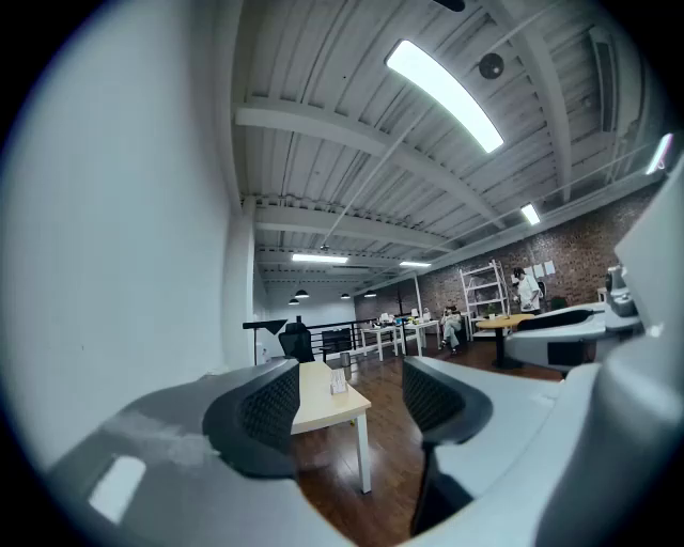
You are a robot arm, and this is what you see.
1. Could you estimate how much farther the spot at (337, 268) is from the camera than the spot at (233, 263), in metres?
3.12
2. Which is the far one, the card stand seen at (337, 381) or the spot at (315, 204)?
spot at (315, 204)
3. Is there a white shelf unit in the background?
Yes, a white shelf unit stands near the wall in the background.
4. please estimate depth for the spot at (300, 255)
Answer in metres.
3.02
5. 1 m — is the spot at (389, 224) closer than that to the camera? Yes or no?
no
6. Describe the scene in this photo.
This is a fisheye view of a large indoor workspace with a white beamed ceiling and bright rectangular lights. A pale table stands on a dark wooden floor between the black gripper fingers in the foreground. Farther back there are more tables, a white shelf unit and a couple of people.
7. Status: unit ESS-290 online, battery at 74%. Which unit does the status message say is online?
The status message says unit ESS-290 is online.
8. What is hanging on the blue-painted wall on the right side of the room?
That wall is brick, with papers on it.
